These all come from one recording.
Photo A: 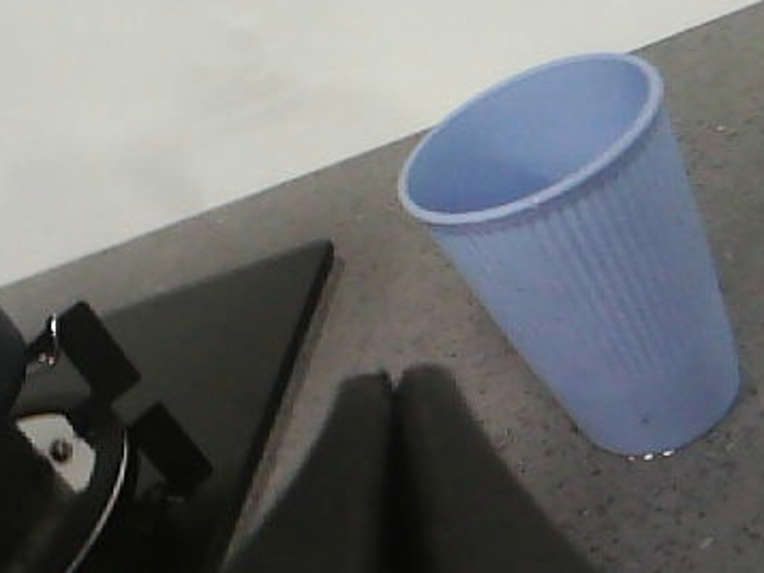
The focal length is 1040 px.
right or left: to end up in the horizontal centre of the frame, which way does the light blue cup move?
left
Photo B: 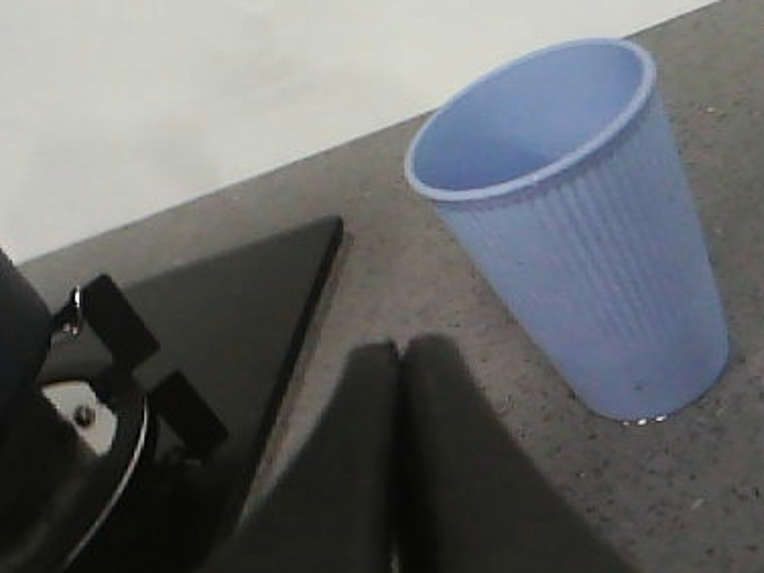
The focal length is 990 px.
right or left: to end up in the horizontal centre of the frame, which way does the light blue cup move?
left
